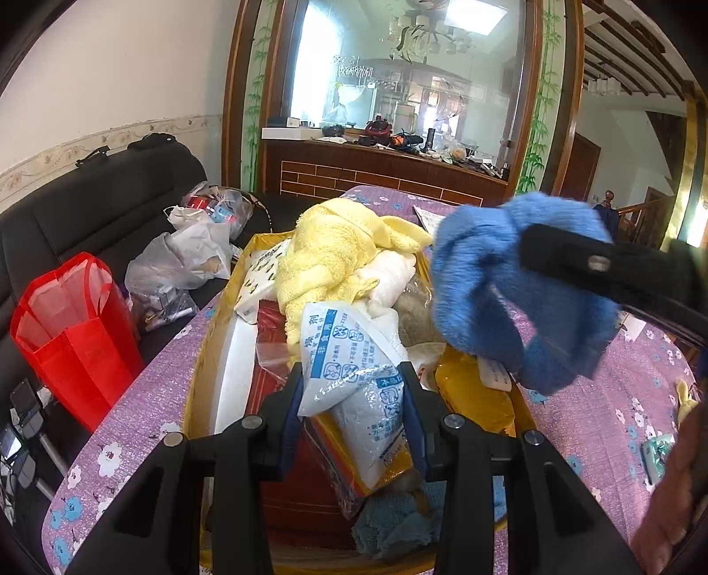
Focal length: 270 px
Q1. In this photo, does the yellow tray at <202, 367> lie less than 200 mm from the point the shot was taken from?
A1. Yes.

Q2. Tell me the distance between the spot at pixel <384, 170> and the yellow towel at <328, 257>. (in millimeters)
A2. 1100 mm.

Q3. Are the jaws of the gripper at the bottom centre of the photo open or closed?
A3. Open

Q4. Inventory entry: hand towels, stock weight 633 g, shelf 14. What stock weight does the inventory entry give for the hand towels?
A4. 633 g

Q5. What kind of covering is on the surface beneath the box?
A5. A purple floral tablecloth

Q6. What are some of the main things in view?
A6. Box, towels, plastic packets, red bag, black sofa, mirror

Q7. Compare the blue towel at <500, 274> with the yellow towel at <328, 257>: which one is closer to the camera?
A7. The blue towel.

